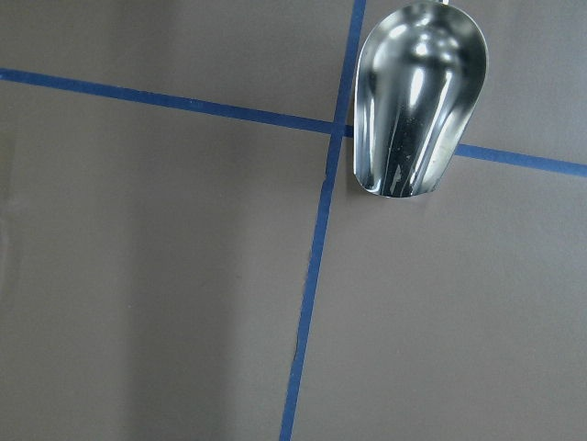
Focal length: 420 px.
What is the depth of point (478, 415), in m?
0.37
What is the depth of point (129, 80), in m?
0.35
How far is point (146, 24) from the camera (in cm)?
35.3
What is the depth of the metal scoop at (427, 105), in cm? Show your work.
Actual size: about 9.5 cm
Endpoints: (354, 79), (468, 120)
Apparent size = sqrt((468 - 354)^2 + (120 - 79)^2) = 121 px
Distance from the camera = focal length * actual size / apparent size = 420 * 9.5 / 121 = 33.0 cm
